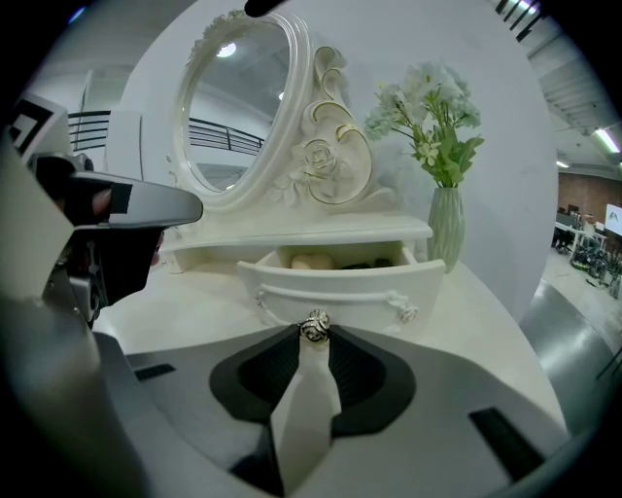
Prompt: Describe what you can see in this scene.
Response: A cream dressing table with an oval mirror and carved floral decoration stands against a pale wall, with a green vase of white flowers beside it. A small drawer is partly open with some items inside, and gripper parts fill the foreground. Part of a large indoor workspace is visible on the right.

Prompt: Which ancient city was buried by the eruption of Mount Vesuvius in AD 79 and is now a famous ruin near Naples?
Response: Pompeii was buried by the eruption of Mount Vesuvius in AD 79.

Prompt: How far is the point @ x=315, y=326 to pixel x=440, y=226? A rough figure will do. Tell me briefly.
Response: 20 cm

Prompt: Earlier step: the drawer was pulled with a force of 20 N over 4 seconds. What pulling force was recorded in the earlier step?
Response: 20 N

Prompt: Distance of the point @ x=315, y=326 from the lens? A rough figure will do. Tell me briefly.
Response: It's 10 cm away.

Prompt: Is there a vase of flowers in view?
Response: Yes, there is.

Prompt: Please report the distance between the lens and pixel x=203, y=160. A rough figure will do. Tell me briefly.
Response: I'd say 302 cm.

